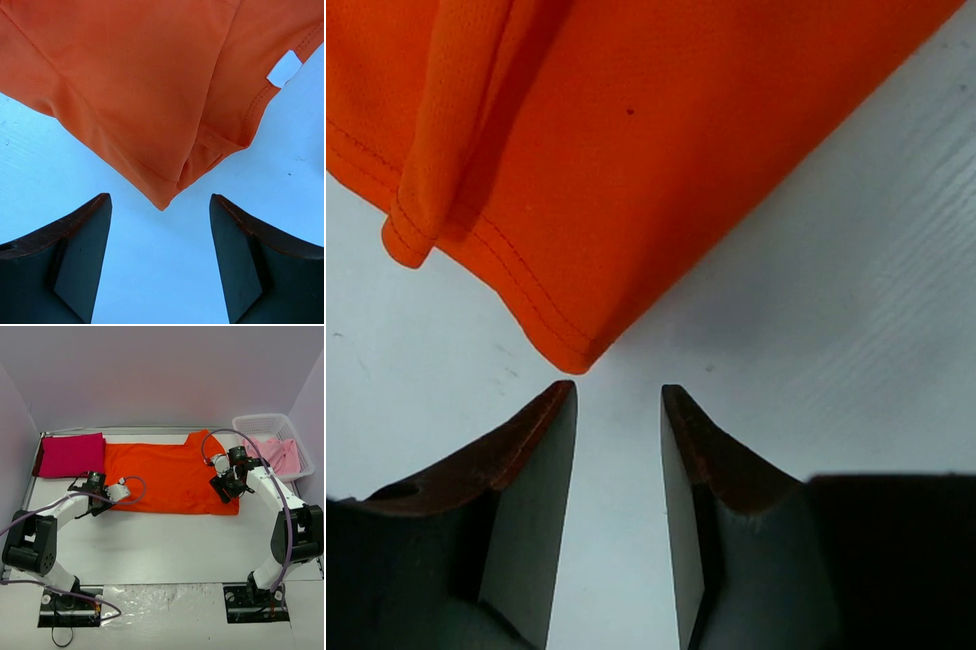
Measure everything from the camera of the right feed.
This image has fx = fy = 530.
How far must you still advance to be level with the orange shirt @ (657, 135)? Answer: roughly 26 mm
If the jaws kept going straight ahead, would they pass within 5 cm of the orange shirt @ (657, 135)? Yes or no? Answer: no
